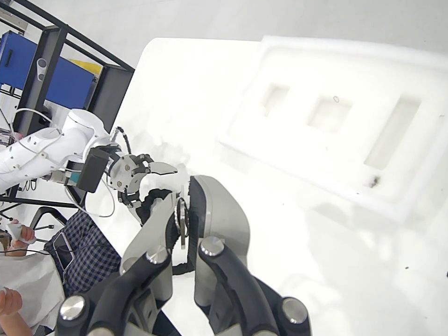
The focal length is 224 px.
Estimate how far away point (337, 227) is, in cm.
31.6
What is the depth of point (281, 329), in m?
0.066
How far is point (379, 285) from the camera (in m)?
0.275
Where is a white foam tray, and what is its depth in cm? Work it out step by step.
Location: (347, 118)
Endpoints: (318, 186), (378, 47)
Size in pixels = sqrt((378 - 318)^2 + (186 - 47)^2) = 151 px
Real size: about 20.3 cm
Distance = focal length * real size / size in pixels = 224 * 20.3 / 151 = 30.1 cm
